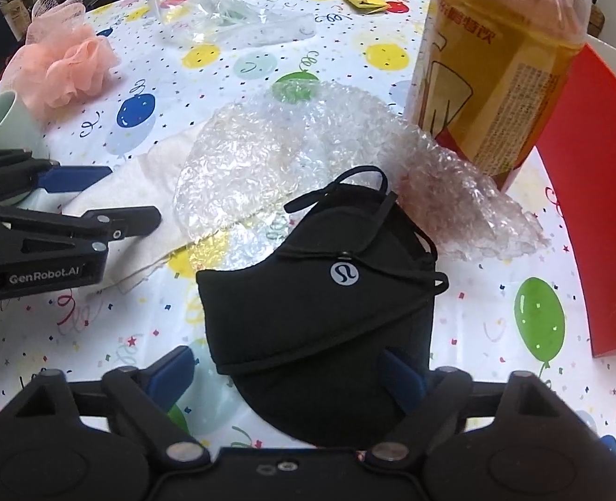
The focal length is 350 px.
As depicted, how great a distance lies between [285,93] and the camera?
253 millimetres

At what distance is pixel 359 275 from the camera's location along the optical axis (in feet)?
0.522

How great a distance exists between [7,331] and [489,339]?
1.014 feet

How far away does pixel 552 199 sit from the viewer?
0.211 meters

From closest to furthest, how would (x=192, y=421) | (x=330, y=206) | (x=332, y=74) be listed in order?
(x=192, y=421) < (x=330, y=206) < (x=332, y=74)

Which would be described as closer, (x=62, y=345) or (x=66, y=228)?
(x=66, y=228)

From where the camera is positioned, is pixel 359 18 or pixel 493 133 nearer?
pixel 493 133

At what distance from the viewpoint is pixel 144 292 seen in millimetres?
183

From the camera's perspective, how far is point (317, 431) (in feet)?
0.474

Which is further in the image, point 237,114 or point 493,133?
point 237,114

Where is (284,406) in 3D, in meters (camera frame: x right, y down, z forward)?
(-0.010, 0.071, 0.148)

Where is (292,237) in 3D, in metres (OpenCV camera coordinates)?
(-0.007, -0.006, 0.172)

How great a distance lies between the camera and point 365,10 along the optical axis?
33.2 cm

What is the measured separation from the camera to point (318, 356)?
14.9 cm

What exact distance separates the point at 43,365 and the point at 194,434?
11.2 cm

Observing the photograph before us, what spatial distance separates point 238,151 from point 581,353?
0.861 feet

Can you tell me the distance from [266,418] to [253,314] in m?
0.051

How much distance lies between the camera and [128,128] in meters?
0.249

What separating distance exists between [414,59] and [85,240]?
305 millimetres

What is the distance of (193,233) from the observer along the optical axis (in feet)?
0.648

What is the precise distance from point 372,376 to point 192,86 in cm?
26.6

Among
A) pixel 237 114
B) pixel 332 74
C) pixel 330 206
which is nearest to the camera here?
pixel 330 206

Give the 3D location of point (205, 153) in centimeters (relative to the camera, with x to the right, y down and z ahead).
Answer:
(-7.0, -6.7, 22.7)
